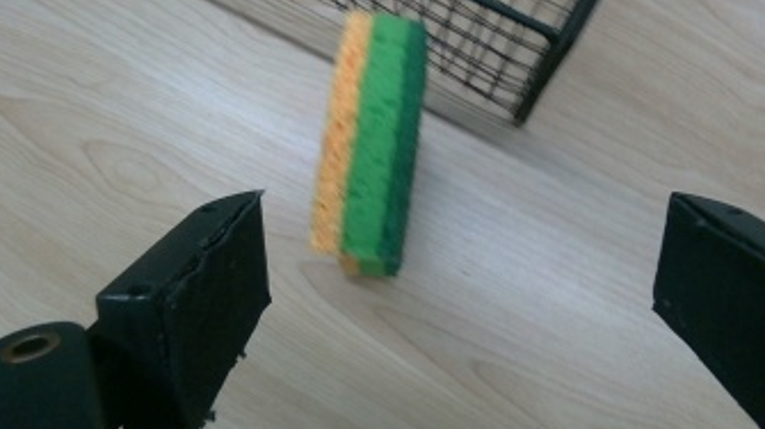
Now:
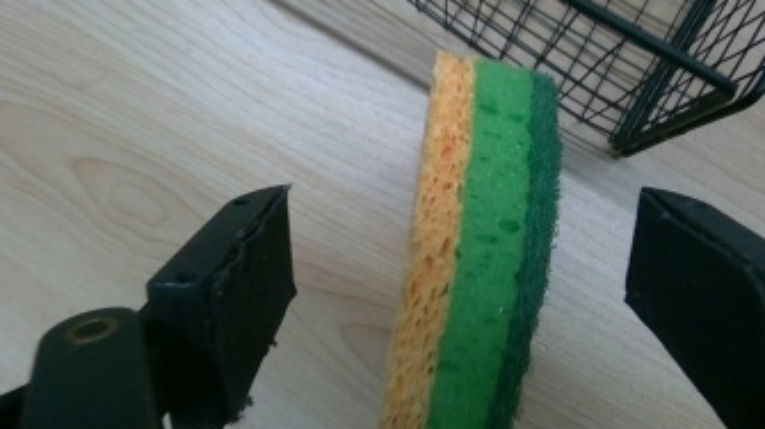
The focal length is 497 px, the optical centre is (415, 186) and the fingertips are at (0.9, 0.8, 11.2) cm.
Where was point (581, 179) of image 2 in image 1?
[492, 144]
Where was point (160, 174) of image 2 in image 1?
[156, 151]
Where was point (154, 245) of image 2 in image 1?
[148, 207]
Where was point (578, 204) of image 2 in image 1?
[492, 163]
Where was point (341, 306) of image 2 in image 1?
[301, 247]
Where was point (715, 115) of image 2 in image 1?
[554, 61]
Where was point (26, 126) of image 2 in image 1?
[46, 118]
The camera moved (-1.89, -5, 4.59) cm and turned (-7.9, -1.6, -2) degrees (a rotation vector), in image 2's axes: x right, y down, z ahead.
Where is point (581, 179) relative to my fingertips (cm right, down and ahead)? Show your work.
Match in image 1: (492, 144)
Lens distortion: small
With the camera's turn undone = (492, 144) rotated by (7.9, 1.6, 2) degrees = (511, 76)
Parallax in y = 76 - 179 = -103 px
Pixels from centre = 76 - 186 = -110 px
Depth = (focal length × move down - pixels from centre × move ahead) / parallax = (497 × (-5) - (-110) × 4.59) / (-103) = (-2485 - (-504.9)) / (-103) = -1980.1 / (-103) = 19.2 cm
Right of the camera = (x - centre x) × depth / focal length = (581 - 415) × 19.2 / 497 = 6.4 cm
Down from the camera = (y - centre y) × depth / focal length = (179 - 186) × 19.2 / 497 = -0.3 cm
Offset = (right, down, depth) - fingertips = (6.4, -0.3, 19.2) - (0.9, 0.8, 11.2) = (5.5, -1.1, 8.0) cm
Would the fingertips close on that exact spot? no
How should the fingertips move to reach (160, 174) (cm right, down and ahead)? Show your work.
Match in image 1: (156, 151)
Lens distortion: small
With the camera's turn undone = (156, 151) rotated by (7.9, 1.6, 2) degrees = (171, 73)
Parallax in y = 73 - 174 = -101 px
Pixels from centre = 73 - 186 = -113 px
Depth = (focal length × move down - pixels from centre × move ahead) / parallax = (497 × (-5) - (-113) × 4.59) / (-101) = (-2485 - (-518.67)) / (-101) = -1966.33 / (-101) = 19.5 cm
Right of the camera = (x - centre x) × depth / focal length = (160 - 415) × 19.5 / 497 = -10.0 cm
Down from the camera = (y - centre y) × depth / focal length = (174 - 186) × 19.5 / 497 = -0.5 cm
Offset = (right, down, depth) - fingertips = (-10.0, -0.5, 19.5) - (0.9, 0.8, 11.2) = (-10.9, -1.3, 8.3) cm
Would the fingertips close on that exact spot? no
